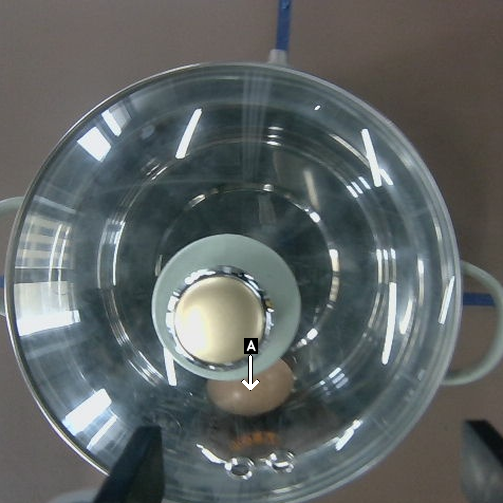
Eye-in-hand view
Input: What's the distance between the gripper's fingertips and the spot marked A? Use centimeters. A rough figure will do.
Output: 17 cm.
